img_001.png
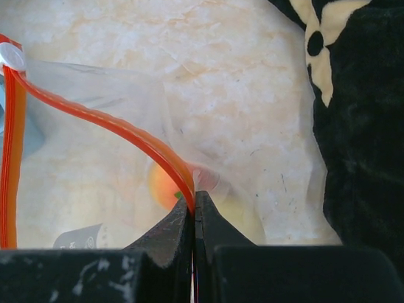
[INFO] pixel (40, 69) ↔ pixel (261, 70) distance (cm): 32.5
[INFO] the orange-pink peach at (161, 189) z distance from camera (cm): 37.6
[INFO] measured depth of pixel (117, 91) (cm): 41.4
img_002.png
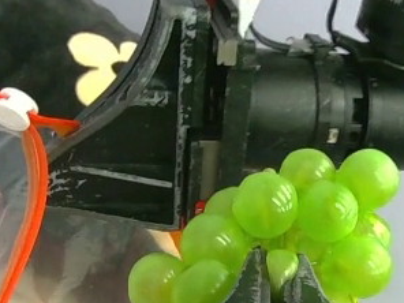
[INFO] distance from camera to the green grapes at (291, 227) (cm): 14.7
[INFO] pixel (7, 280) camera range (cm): 21.9
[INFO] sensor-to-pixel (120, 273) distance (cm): 51.0
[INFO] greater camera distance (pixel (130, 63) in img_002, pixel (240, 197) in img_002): pixel (130, 63) in img_002
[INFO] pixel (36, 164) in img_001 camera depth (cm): 39.2
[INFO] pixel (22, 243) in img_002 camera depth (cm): 22.1
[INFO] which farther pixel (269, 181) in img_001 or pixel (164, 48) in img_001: pixel (164, 48) in img_001
